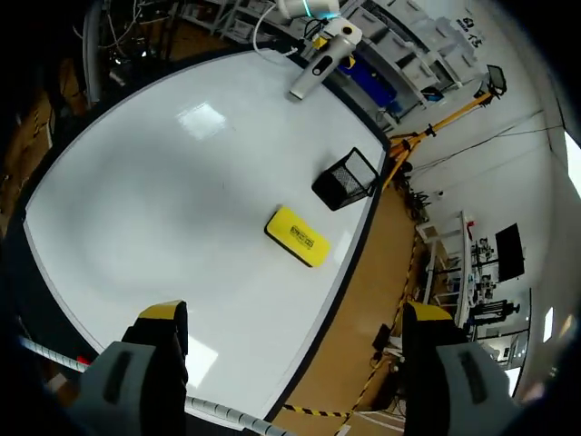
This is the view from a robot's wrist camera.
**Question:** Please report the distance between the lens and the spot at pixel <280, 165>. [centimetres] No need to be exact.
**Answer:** 35 cm.

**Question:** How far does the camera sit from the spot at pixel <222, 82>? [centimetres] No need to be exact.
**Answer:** 34 cm.

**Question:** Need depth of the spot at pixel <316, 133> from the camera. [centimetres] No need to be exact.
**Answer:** 44 cm.

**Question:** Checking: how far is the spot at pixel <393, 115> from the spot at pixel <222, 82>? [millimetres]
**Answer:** 1814 mm.

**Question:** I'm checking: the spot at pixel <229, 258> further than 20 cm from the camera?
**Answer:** Yes.

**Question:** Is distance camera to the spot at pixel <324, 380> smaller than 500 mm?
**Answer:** No.

